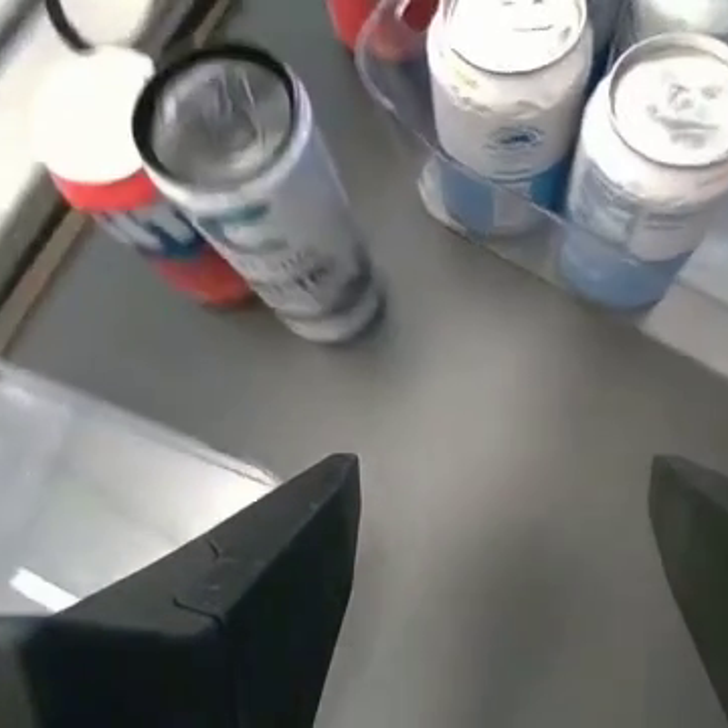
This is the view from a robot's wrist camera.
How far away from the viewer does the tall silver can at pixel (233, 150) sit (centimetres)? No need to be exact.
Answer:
20 cm
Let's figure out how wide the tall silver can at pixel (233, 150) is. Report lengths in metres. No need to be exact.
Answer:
0.05 m
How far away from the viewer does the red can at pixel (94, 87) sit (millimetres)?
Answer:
250 mm
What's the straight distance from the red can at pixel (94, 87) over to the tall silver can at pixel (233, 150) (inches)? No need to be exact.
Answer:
4 in
